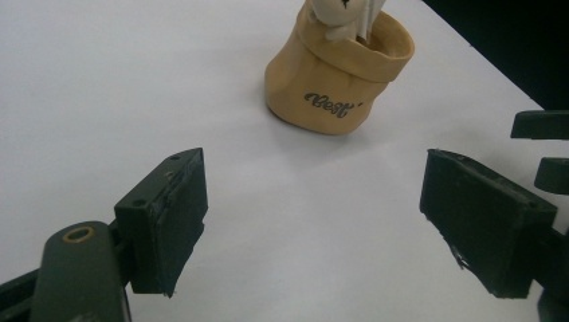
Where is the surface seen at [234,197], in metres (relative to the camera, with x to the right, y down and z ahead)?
(-0.029, 0.022, 0.170)

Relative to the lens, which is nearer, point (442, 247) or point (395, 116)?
point (442, 247)

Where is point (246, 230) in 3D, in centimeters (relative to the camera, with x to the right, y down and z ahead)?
(-2.1, 3.8, 16.2)

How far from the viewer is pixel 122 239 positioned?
6.5 centimetres

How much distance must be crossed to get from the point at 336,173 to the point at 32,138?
17.9 cm

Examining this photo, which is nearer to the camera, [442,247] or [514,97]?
[442,247]

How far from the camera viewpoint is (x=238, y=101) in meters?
0.218

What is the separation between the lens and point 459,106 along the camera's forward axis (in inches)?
13.25

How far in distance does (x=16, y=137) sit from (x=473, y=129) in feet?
1.257

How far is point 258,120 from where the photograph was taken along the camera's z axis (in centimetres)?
21.4

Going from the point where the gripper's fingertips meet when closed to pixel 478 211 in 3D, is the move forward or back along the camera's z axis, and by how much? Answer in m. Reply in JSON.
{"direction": "back", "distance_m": 0.039}

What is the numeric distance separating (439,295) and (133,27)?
0.945ft

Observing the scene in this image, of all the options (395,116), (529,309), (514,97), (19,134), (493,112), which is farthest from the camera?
(514,97)

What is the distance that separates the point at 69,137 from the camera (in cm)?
15.8

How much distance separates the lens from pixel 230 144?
0.192m

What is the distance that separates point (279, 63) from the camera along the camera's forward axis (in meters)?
0.204

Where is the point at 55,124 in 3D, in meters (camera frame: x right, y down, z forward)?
(-0.126, -0.020, 0.159)

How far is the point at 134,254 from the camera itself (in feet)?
0.214

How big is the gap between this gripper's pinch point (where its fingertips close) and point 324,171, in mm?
95

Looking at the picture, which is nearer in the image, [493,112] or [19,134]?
[19,134]

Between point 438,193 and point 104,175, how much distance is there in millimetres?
156

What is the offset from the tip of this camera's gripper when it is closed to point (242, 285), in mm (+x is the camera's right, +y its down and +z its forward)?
(-31, 54, 31)

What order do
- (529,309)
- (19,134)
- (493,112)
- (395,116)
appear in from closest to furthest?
1. (19,134)
2. (529,309)
3. (395,116)
4. (493,112)

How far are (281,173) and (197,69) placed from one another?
10.7 centimetres

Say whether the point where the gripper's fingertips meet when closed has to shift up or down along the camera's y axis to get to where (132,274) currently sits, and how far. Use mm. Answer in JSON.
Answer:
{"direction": "down", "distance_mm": 18}

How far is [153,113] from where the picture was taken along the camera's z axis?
7.31 inches

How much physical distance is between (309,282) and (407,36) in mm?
171
